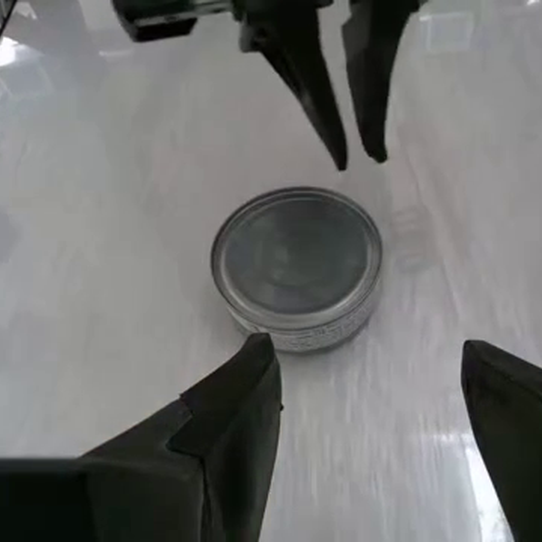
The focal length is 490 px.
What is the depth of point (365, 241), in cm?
25.0
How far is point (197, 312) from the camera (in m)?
0.270
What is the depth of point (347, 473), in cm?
22.1
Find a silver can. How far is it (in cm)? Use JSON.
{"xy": [297, 247], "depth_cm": 25.0}
